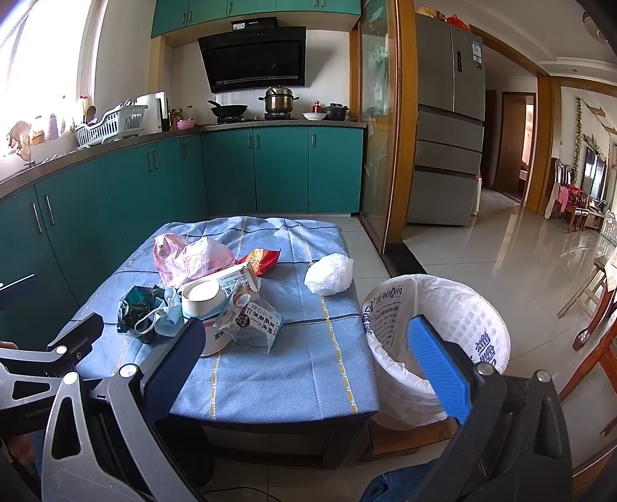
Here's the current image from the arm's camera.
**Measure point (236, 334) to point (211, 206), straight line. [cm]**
186.6

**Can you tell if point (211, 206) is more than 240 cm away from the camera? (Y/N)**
N

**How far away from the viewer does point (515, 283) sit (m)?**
1.201

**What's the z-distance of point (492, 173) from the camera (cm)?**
348.4

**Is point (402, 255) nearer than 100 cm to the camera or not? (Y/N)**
N

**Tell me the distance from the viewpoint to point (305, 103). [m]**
2.001

